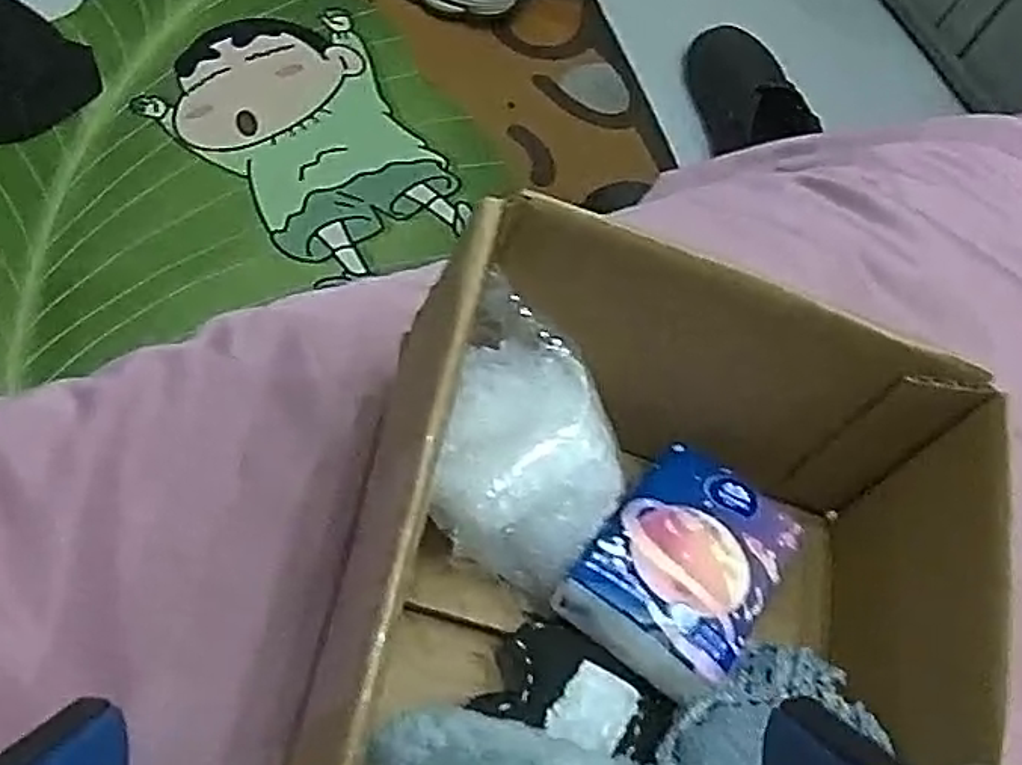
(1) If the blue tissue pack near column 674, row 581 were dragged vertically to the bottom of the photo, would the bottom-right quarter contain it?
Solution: yes
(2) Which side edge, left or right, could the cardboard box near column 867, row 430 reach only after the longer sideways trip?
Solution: left
